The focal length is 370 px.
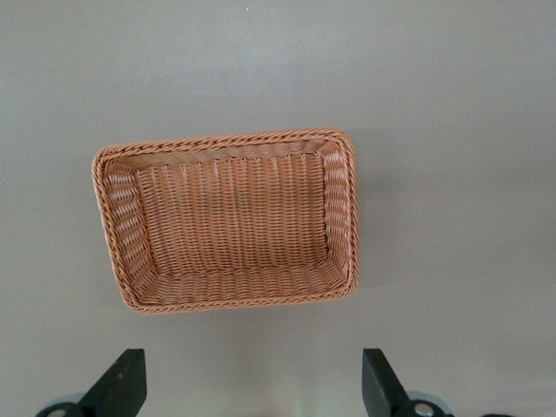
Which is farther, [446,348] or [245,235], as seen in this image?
[446,348]

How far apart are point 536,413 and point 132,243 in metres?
0.761

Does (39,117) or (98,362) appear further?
(98,362)

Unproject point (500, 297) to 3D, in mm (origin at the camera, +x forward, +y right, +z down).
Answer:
(593, 364, 146)

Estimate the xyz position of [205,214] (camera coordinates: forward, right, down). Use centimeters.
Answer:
(55.1, -10.9, 0.9)

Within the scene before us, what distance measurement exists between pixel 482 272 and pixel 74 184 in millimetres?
641

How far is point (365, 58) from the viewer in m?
0.499

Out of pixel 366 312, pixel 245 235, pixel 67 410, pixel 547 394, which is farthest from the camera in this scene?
pixel 547 394

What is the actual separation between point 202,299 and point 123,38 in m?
0.372

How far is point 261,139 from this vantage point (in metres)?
0.471

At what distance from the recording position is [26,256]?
1.845 ft

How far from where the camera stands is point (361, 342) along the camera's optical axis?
0.609m

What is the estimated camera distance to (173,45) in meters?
0.492

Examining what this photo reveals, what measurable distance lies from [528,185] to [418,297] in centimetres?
23.6

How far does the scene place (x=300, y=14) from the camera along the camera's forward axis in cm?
48.5

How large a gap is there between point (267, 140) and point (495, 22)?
344mm

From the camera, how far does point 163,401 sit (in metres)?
0.633

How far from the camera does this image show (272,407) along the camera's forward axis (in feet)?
2.097

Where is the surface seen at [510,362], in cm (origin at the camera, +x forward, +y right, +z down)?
(62.4, 40.4, 26.6)

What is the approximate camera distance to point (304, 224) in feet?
1.823

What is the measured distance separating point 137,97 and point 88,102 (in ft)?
0.222

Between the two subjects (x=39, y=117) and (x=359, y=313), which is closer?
(x=39, y=117)

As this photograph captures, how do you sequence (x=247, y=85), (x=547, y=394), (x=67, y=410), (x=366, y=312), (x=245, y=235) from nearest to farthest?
(x=67, y=410), (x=247, y=85), (x=245, y=235), (x=366, y=312), (x=547, y=394)
